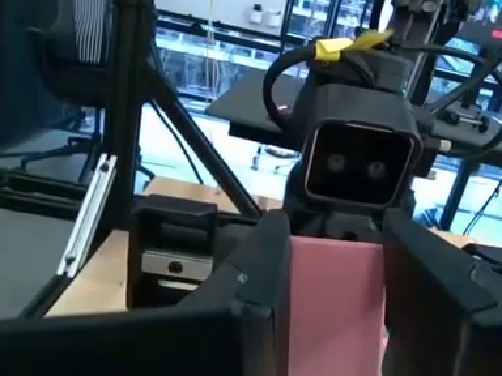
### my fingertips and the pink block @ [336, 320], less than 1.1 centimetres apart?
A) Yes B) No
B) No

